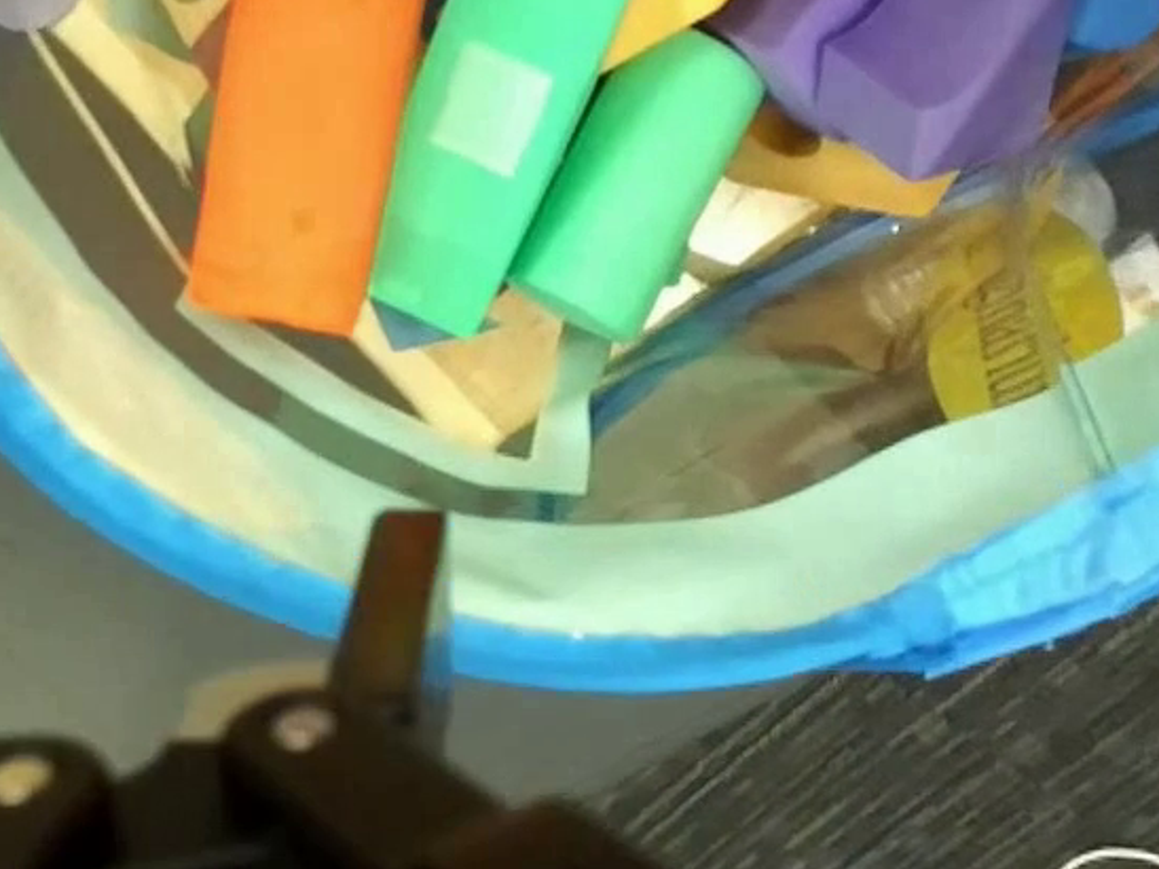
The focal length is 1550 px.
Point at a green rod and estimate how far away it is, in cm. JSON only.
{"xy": [646, 182], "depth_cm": 37.7}
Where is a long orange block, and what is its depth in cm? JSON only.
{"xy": [343, 3], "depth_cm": 31.5}
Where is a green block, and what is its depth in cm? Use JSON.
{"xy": [514, 108], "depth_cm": 35.5}
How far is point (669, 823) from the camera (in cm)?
214.0
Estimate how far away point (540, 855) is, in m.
0.092
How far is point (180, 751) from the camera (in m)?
0.118
